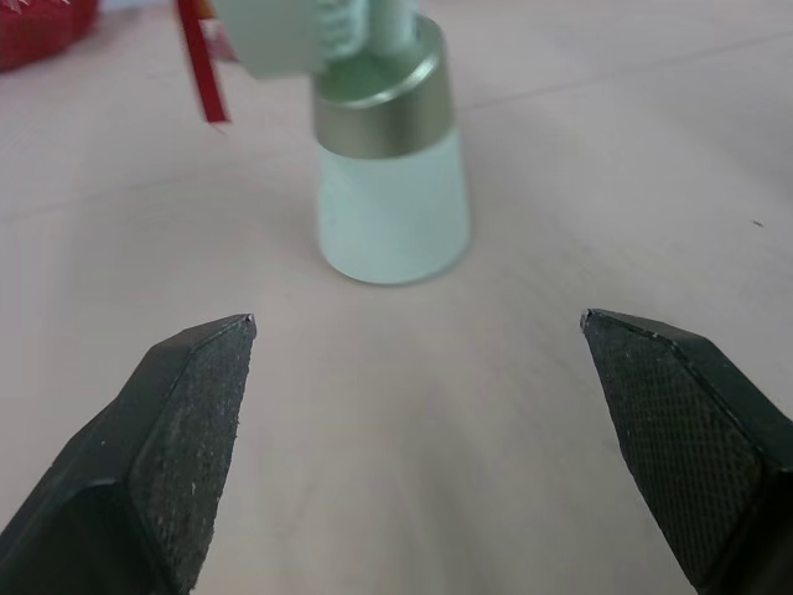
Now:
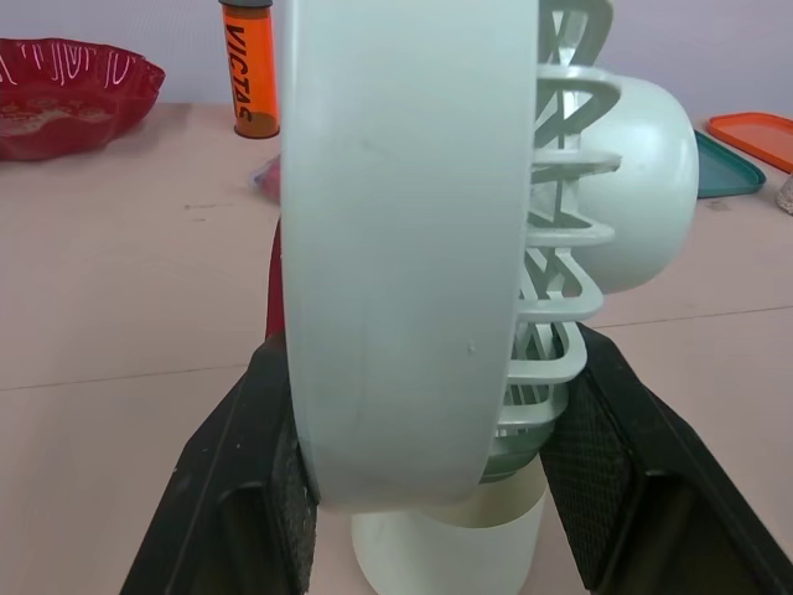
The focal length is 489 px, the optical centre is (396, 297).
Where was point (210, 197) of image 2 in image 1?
[171, 68]
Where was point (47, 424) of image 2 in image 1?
[66, 225]
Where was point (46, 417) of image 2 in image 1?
[64, 221]
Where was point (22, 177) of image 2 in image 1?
[1, 83]
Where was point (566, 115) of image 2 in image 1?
out of view
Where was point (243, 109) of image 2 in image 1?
out of view
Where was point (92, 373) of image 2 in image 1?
[94, 192]
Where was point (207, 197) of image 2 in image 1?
[169, 68]
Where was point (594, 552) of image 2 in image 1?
on the gripper
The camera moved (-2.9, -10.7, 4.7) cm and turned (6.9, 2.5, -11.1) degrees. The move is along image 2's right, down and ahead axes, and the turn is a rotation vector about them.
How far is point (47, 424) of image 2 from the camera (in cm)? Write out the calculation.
In image 1: (66, 225)
Lens distortion: small
Corrected for the turn = (66, 225) rotated by (-6.9, -2.5, 11.1) degrees = (55, 218)
Shift in y = 218 - 424 = -206 px
Pixels from centre = 218 - 297 = -79 px
Depth = (focal length * move down - pixels from centre * move ahead) / shift = (489 * (-10.7) - (-79) * 4.7) / (-206) = (-5232.3 - (-371.3)) / (-206) = -4861 / (-206) = 23.6 cm
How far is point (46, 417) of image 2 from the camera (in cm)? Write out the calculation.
In image 1: (64, 221)
Lens distortion: small
Corrected for the turn = (64, 221) rotated by (-6.9, -2.5, 11.1) degrees = (55, 214)
Shift in y = 214 - 417 = -203 px
Pixels from centre = 214 - 297 = -83 px
Depth = (focal length * move down - pixels from centre * move ahead) / shift = (489 * (-10.7) - (-83) * 4.7) / (-203) = (-5232.3 - (-390.1)) / (-203) = -4842.2 / (-203) = 23.9 cm
